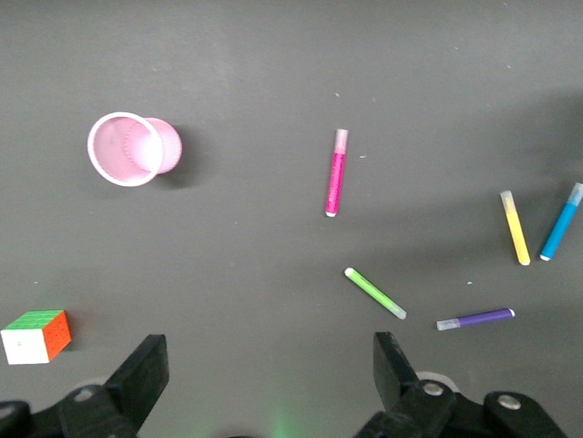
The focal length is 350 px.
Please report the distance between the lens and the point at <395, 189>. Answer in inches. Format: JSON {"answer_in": 21.9}
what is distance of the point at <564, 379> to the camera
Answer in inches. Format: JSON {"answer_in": 25.7}
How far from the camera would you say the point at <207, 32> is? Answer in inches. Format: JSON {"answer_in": 19.3}
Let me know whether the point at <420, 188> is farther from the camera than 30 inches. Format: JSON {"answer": false}
